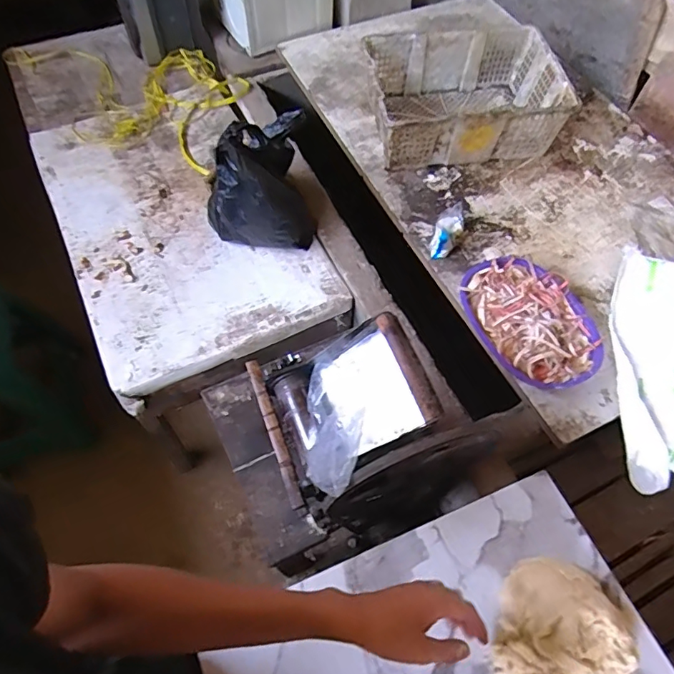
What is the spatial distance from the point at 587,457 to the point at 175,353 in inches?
35.85

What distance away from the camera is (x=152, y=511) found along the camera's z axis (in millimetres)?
1443

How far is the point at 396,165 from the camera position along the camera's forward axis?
4.218 feet

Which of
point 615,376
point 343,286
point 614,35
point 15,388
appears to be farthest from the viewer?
point 614,35

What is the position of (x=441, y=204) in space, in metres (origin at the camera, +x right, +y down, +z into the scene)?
(0.261, -0.329, 1.242)

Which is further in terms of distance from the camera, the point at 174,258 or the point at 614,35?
the point at 614,35

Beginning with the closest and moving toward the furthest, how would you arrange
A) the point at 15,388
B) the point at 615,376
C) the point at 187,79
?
the point at 615,376
the point at 15,388
the point at 187,79

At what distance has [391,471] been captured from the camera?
2.199 ft

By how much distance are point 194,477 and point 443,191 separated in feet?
3.531

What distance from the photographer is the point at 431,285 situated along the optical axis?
1.177 meters

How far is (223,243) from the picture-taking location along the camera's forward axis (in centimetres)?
119.1

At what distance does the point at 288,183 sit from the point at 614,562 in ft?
3.583

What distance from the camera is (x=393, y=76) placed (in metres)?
1.400

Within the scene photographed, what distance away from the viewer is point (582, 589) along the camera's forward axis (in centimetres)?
58.6

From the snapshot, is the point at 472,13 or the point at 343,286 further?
the point at 472,13

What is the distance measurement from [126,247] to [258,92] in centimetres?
68.1

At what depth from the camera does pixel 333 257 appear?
3.899 ft

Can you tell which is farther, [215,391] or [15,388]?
[15,388]

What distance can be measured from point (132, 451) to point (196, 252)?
68.1cm

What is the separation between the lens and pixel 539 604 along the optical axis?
1.908 feet

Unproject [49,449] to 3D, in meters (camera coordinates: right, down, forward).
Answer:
(-0.820, 0.321, 1.421)

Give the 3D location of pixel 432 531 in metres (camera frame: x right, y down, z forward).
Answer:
(0.125, 0.253, 0.651)

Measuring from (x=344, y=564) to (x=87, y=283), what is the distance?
865mm
